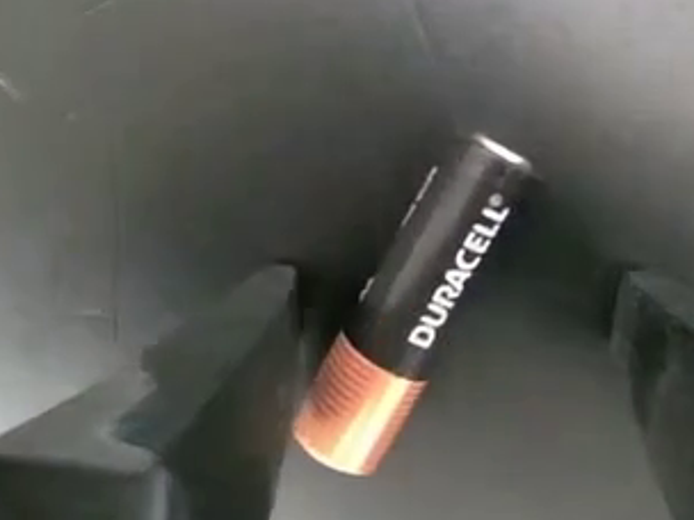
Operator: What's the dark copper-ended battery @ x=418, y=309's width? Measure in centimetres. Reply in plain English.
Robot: The real-world width of the dark copper-ended battery @ x=418, y=309 is close to 1.2 centimetres.
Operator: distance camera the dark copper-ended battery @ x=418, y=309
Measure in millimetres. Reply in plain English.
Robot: Along the camera's viewing axis, the dark copper-ended battery @ x=418, y=309 is 105 millimetres out.
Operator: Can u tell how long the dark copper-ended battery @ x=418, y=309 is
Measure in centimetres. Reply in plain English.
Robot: Along its longest axis, the dark copper-ended battery @ x=418, y=309 measures 5.3 centimetres.
